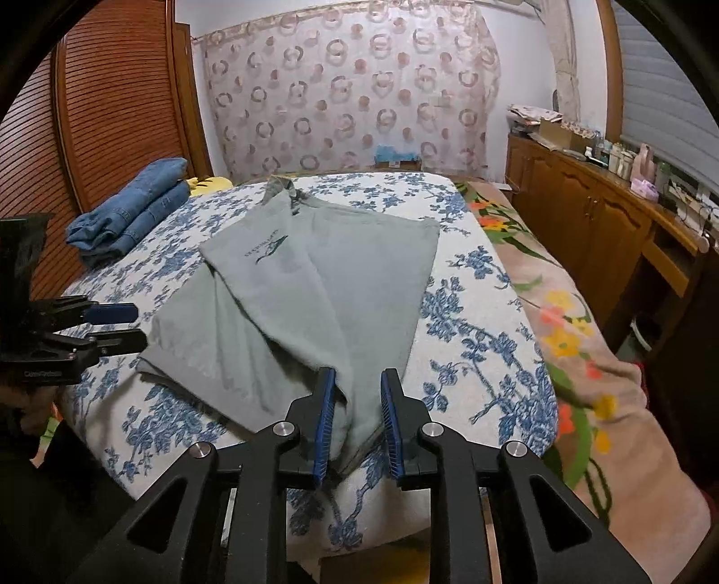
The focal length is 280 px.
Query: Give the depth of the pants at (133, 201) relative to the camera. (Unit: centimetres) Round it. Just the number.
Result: 34
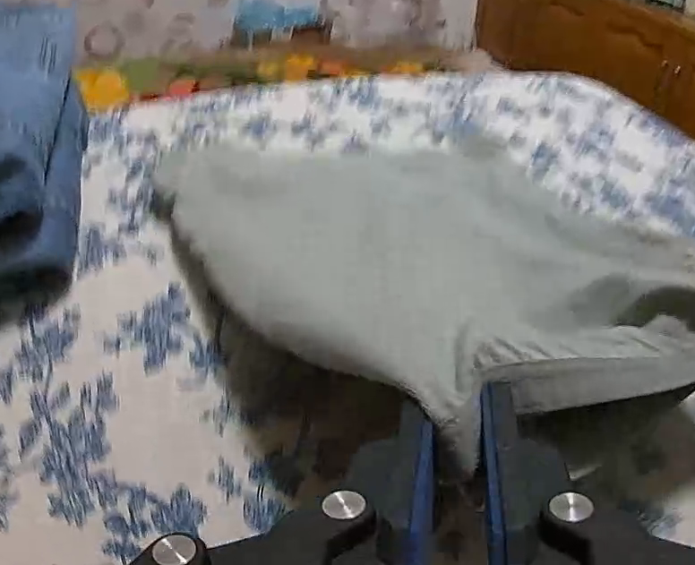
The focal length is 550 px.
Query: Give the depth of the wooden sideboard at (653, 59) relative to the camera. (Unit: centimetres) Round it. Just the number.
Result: 135
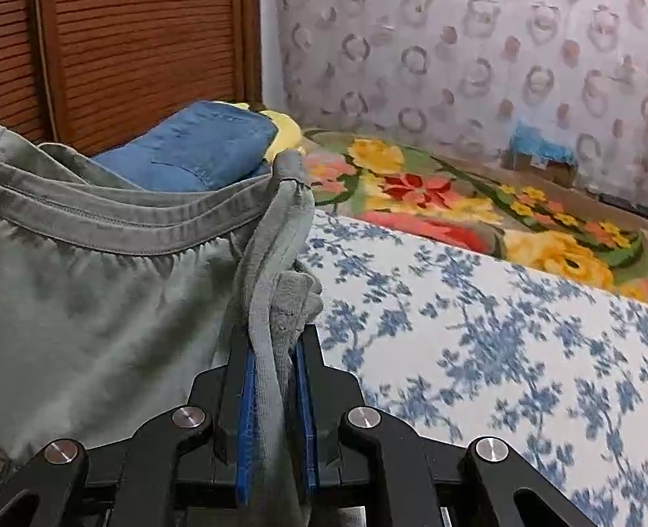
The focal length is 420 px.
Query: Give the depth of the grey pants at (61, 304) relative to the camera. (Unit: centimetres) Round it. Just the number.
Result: 16
